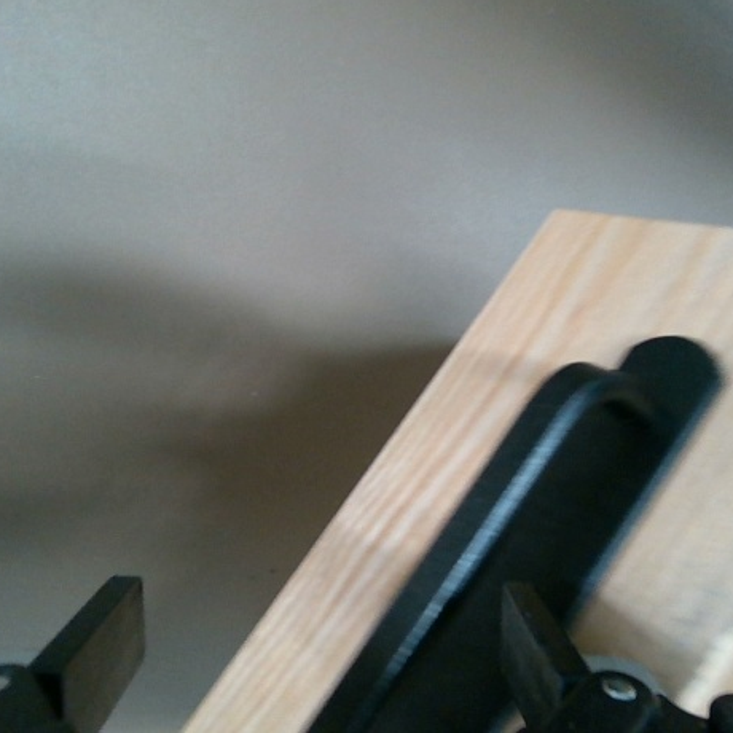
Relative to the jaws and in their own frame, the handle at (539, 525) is 5.6 cm right, 1.1 cm up and 0.4 cm back.
